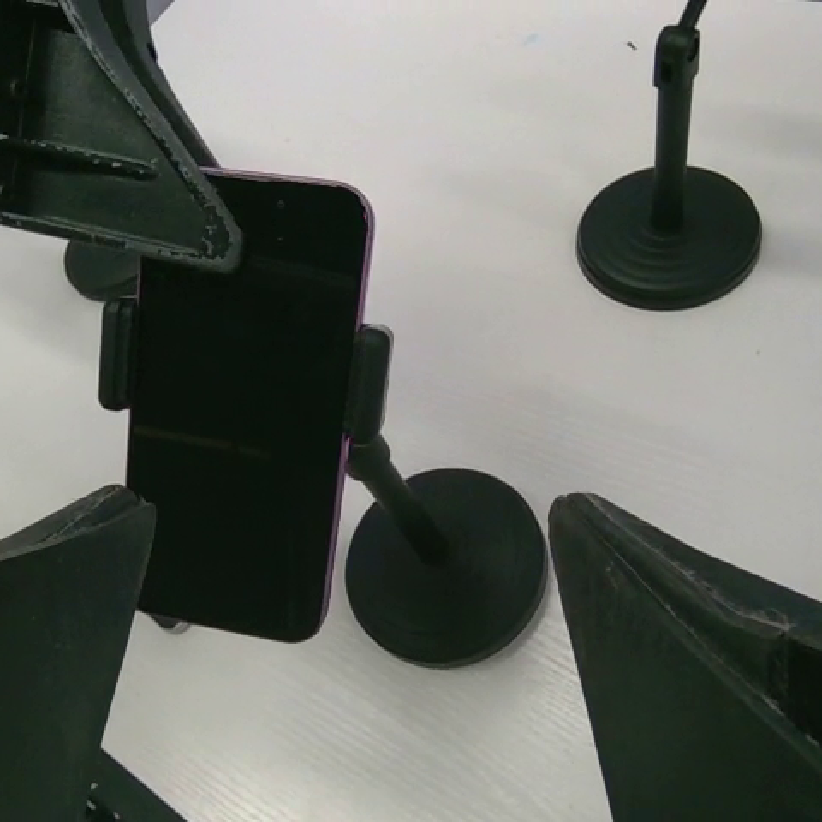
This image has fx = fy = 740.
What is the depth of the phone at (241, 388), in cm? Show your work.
True size ≈ 14.4 cm
Endpoints: (221, 629), (260, 175)
Apparent size = √((260 - 221)² + (629 - 175)²) = 456 px
Depth = focal length × true size / apparent size = 740 × 14.4 / 456 = 23.4 cm
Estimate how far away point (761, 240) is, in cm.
45.4
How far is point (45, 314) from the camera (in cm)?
62.7
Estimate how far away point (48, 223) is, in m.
0.219
